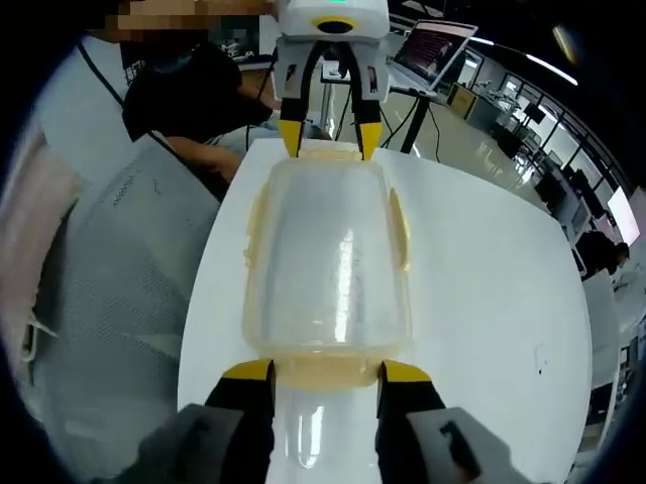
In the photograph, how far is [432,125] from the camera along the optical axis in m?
2.272

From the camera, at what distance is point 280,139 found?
1.315ft

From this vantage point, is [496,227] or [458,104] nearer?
[496,227]

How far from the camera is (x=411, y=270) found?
0.274 meters

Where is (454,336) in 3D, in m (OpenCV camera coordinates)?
(0.175, 0.105, 0.233)

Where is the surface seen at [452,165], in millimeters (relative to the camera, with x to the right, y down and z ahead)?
(1328, -965, 1761)

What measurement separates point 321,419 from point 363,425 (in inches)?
1.86

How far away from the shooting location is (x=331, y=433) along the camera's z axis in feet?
0.554

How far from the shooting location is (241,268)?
0.825 feet

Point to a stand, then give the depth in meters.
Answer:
(416,122), 0.553 meters

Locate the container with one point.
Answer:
(328, 252)

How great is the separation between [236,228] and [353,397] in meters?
0.263

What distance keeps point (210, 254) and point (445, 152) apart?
2518mm

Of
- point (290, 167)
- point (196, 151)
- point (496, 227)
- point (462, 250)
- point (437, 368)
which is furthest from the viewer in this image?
point (196, 151)

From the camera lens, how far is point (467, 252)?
30.4 centimetres

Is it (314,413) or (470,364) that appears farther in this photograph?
(470,364)

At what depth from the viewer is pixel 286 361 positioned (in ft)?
0.352

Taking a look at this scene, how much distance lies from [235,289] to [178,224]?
0.432ft

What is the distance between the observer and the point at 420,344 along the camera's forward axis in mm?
226
